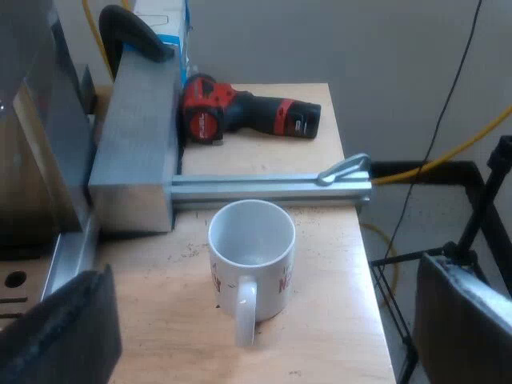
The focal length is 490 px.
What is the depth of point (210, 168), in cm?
64.8
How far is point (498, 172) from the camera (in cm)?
85.1
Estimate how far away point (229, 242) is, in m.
0.49
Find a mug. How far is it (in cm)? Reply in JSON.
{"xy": [252, 252], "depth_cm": 51.5}
